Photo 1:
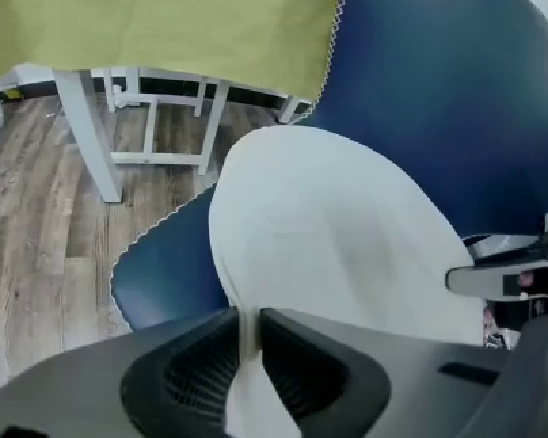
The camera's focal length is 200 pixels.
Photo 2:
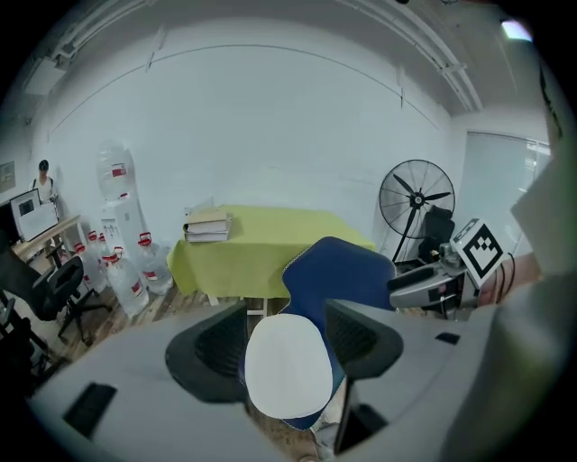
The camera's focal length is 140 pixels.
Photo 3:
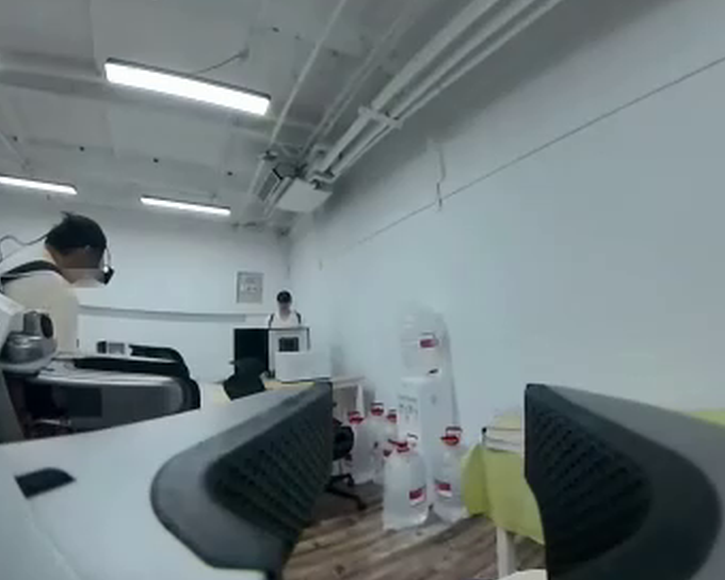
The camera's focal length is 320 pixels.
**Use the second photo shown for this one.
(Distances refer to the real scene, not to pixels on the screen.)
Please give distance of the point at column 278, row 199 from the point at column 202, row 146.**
About 80.6 centimetres

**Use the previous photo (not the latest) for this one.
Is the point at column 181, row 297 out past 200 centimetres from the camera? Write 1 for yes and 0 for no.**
0

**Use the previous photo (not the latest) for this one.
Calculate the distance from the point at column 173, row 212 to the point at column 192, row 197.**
About 27.2 centimetres

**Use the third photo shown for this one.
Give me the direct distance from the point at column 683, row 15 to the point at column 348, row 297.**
About 420.6 centimetres

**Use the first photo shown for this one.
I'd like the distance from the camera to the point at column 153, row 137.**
About 72.2 centimetres

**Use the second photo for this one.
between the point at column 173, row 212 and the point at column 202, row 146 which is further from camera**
The point at column 173, row 212

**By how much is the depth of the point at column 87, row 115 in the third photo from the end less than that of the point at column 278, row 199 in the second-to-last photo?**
93.9 centimetres

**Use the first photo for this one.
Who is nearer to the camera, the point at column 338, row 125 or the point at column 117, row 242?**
The point at column 338, row 125

